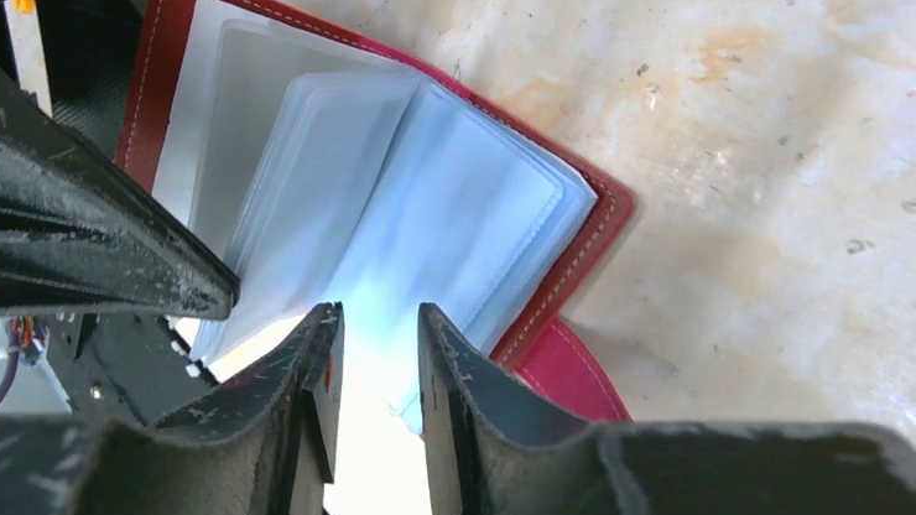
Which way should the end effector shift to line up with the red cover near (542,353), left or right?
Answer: right
